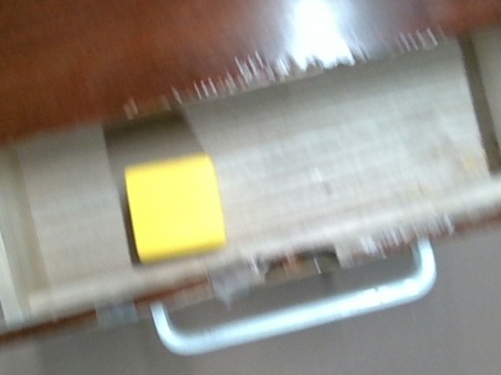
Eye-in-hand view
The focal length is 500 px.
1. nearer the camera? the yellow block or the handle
yellow block
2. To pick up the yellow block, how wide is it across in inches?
2.4
